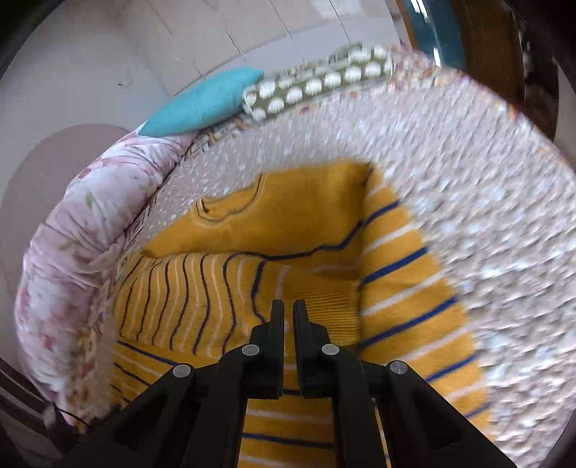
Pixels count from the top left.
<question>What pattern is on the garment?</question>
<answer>Dark and light stripes</answer>
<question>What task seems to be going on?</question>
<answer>Folding a piece of clothing</answer>
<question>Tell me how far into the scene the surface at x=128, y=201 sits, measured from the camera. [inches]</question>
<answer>Roughly 19.8 inches from the viewpoint.</answer>
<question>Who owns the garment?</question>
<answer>Can't tell from the photo</answer>
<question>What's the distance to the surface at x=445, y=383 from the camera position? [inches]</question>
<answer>Roughly 3.9 inches from the viewpoint.</answer>
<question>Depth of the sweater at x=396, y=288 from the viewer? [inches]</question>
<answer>It's 5.6 inches away.</answer>
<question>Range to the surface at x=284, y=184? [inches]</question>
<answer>The camera is 11.0 inches from the surface at x=284, y=184.</answer>
